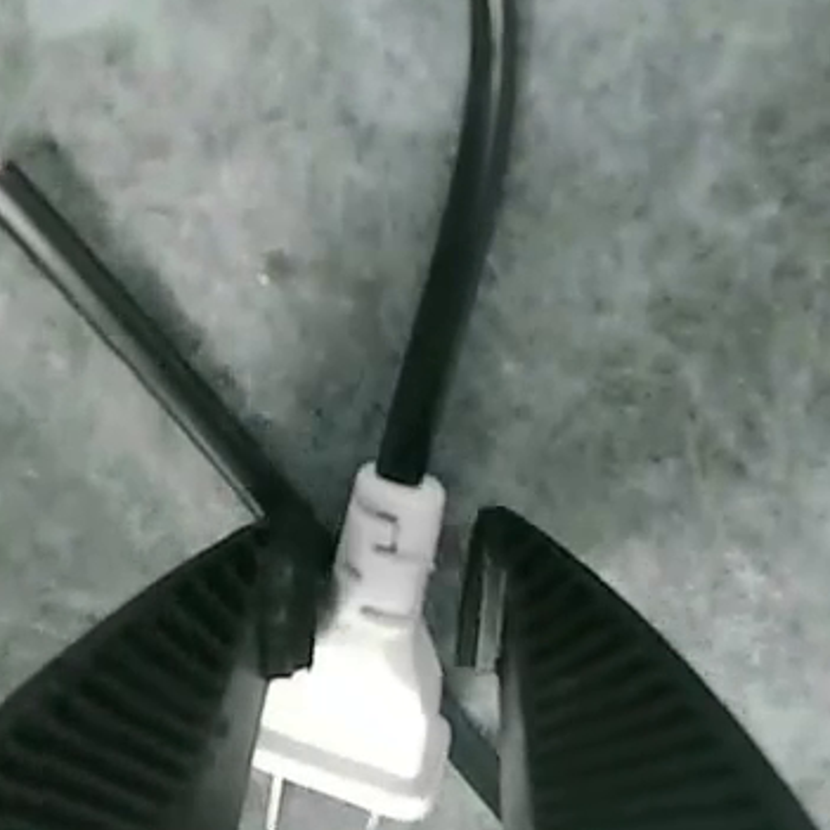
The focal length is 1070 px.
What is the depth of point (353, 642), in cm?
12.7
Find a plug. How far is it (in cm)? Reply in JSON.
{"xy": [353, 729], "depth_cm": 13.3}
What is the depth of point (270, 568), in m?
0.113
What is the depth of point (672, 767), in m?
0.088
